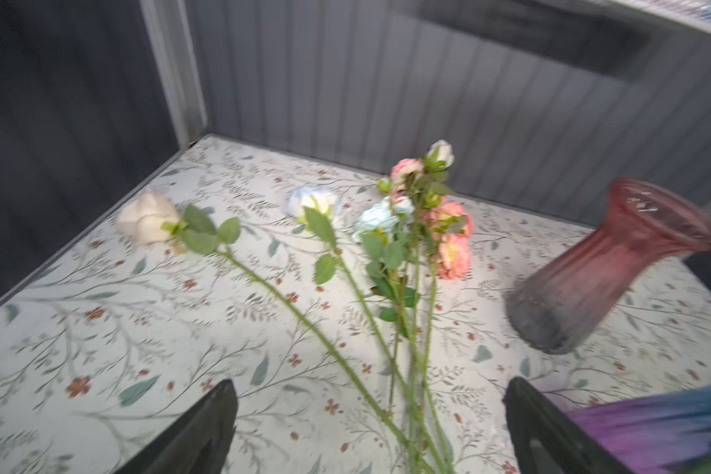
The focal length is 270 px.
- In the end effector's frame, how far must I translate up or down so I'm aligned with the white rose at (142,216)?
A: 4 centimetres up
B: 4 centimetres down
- B
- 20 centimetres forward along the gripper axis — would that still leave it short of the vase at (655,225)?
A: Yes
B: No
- B
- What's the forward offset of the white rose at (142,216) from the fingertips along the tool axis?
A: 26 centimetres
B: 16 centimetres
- A
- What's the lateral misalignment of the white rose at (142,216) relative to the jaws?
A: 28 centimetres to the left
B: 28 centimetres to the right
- A
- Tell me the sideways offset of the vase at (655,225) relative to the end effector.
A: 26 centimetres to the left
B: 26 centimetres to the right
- B
